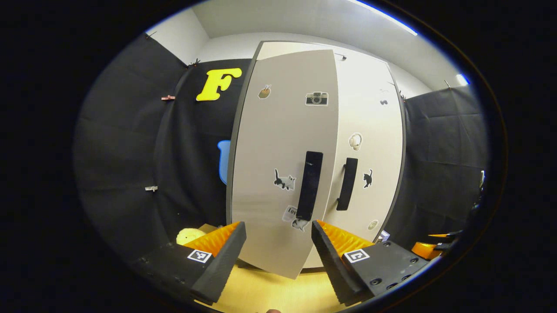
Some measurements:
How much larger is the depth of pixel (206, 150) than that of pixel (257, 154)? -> 41.2 cm
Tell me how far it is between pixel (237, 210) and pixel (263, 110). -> 30.6 cm
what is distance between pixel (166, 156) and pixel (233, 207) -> 71.4 cm
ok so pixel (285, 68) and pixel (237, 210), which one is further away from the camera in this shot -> pixel (237, 210)
